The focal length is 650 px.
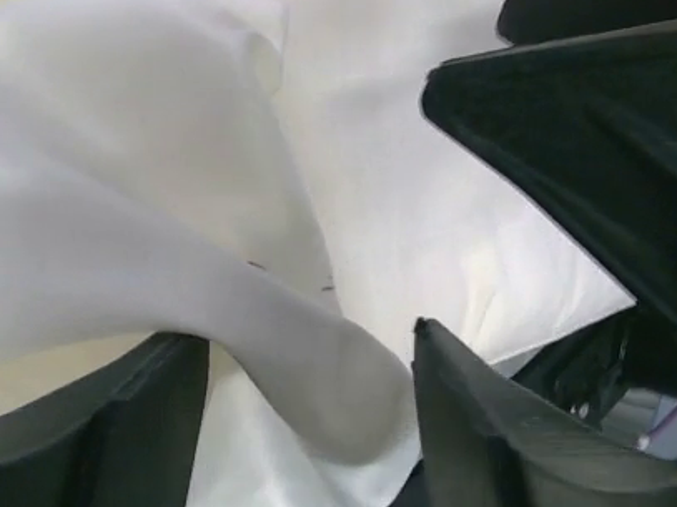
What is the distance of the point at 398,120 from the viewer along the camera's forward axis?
0.769ft

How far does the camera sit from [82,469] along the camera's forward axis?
79 mm

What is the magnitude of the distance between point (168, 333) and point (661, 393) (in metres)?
0.459

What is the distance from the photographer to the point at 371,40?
0.727 ft

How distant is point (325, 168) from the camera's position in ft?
0.710

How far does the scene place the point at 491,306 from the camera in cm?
27.5

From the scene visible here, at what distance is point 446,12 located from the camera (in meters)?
0.244

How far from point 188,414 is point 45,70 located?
0.084 m

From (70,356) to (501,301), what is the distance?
18.3cm

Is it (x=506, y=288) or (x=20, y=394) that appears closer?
(x=20, y=394)

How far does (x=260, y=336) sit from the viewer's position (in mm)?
151

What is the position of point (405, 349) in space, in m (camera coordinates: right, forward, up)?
(0.026, 0.251, -0.037)

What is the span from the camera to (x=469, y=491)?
89 millimetres

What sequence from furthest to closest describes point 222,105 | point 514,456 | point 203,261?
point 222,105 → point 203,261 → point 514,456

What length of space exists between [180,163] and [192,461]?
3.08 inches

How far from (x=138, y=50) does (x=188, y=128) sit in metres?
0.024

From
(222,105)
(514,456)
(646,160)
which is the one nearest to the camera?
(514,456)

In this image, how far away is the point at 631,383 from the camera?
0.509 meters

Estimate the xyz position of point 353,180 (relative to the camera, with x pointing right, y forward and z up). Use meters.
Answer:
(0.005, 0.225, 0.025)

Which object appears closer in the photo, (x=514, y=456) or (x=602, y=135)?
(x=514, y=456)

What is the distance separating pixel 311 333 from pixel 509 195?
0.497 ft

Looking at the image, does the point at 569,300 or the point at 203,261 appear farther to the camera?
the point at 569,300

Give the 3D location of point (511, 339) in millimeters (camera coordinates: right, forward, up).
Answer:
(76, 285, -38)
